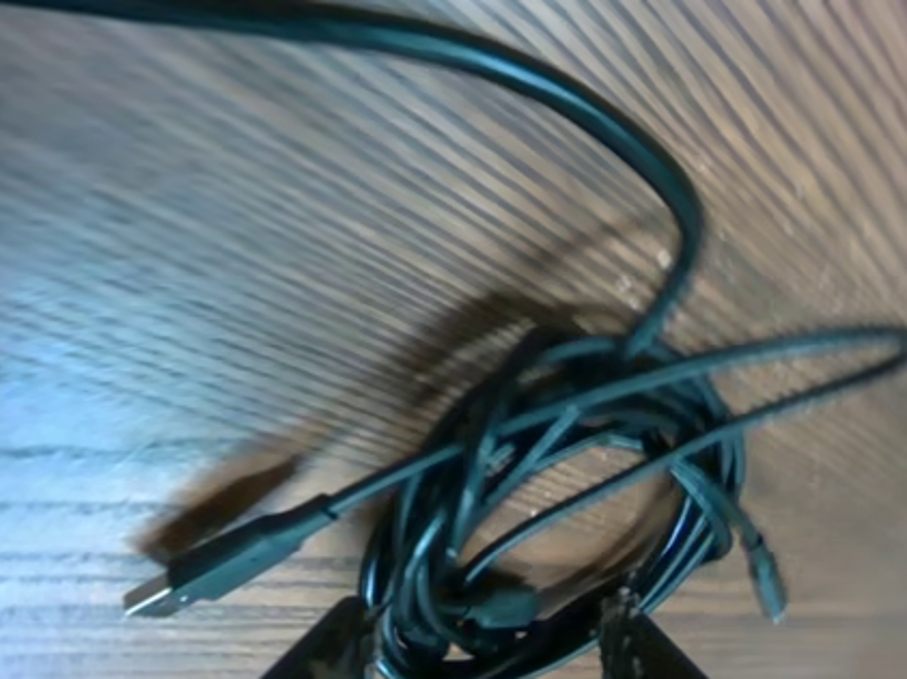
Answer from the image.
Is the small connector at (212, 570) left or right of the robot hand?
left
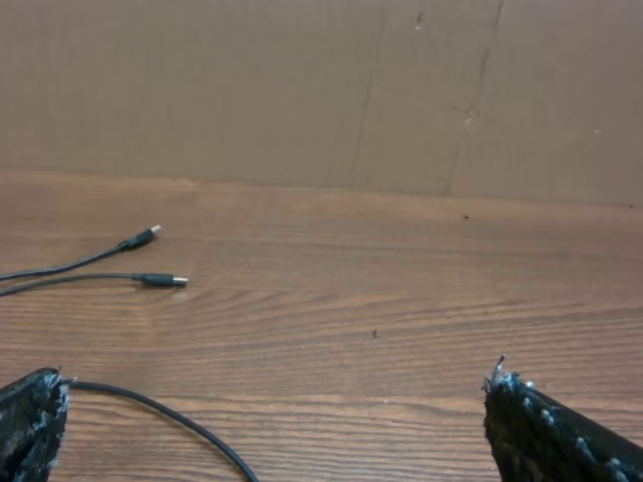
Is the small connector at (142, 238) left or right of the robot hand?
left
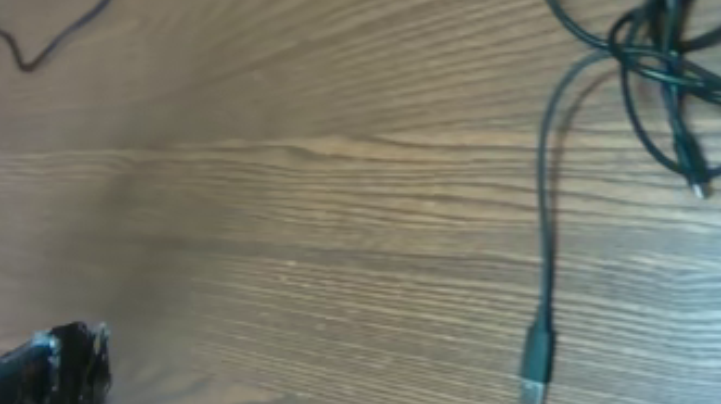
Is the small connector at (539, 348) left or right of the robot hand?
right
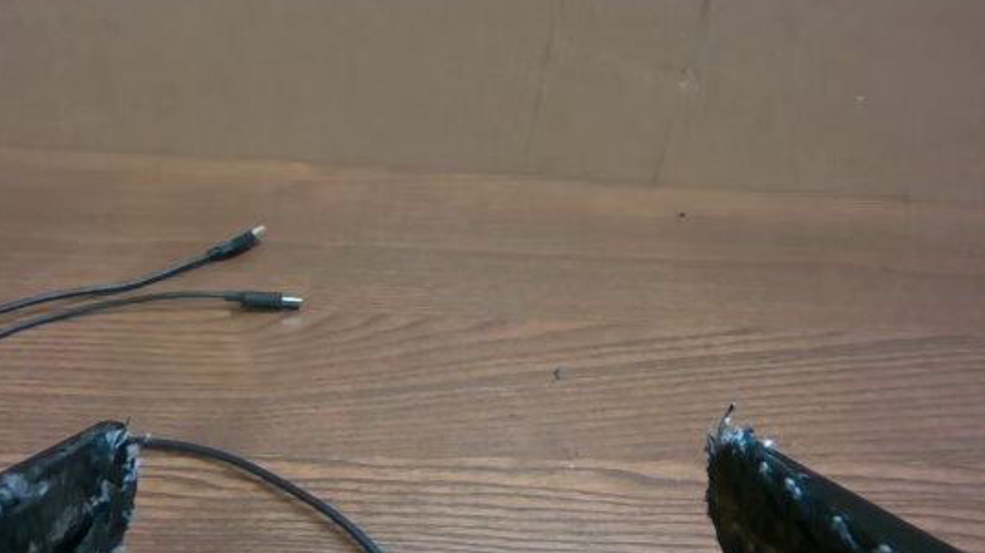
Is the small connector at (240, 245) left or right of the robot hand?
left
